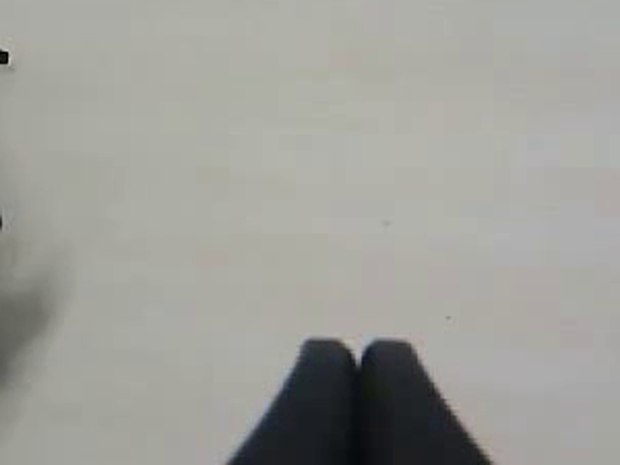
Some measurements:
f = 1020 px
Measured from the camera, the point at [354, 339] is 37.2 cm away.
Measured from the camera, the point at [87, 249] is 41.7 cm away.
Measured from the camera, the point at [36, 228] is 42.9 cm away.
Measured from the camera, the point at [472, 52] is 53.9 cm away.
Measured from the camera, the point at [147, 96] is 51.0 cm away.
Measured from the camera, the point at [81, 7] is 59.1 cm away.
